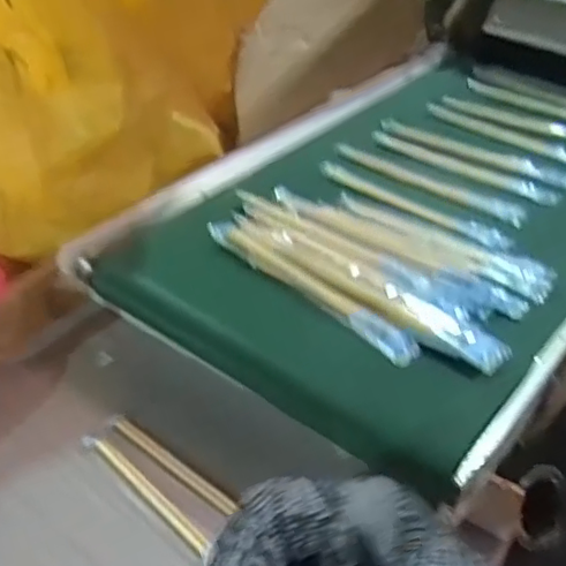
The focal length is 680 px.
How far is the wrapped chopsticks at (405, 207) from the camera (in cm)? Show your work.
Edge pixels: (321, 170), (512, 248)
Real size ≈ 21.5 cm
Apparent size = √((512 - 321)² + (248 - 170)²) = 206 px
Distance = focal length × real size / apparent size = 680 × 21.5 / 206 = 71.0 cm
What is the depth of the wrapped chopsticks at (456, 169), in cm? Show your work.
Edge pixels: (372, 136), (558, 201)
Real size ≈ 22.4 cm
Apparent size = √((558 - 372)² + (201 - 136)²) = 197 px
Distance = focal length × real size / apparent size = 680 × 22.4 / 197 = 77.3 cm
